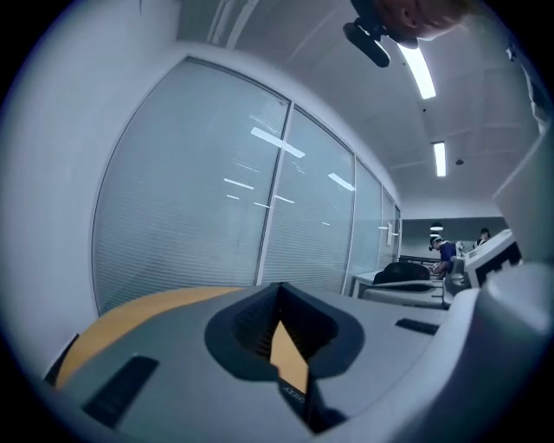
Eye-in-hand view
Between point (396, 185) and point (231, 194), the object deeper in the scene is point (396, 185).
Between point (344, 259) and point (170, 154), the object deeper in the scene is point (344, 259).
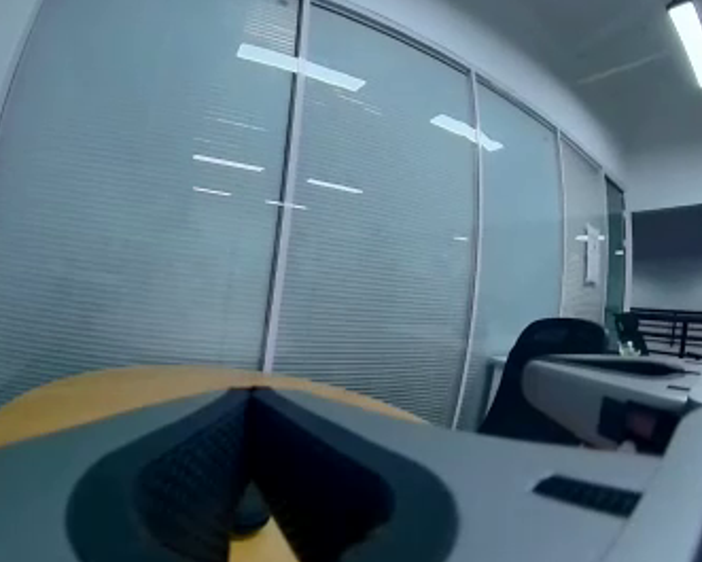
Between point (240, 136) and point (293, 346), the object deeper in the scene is point (293, 346).
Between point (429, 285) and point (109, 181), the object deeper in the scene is point (429, 285).
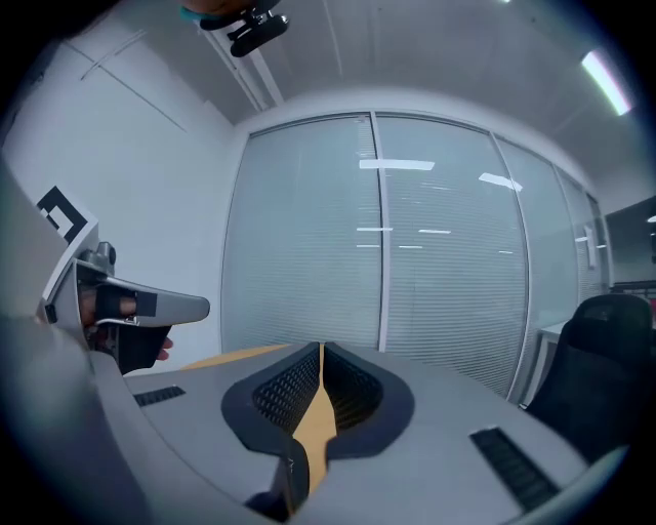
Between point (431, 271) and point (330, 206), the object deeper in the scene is point (330, 206).
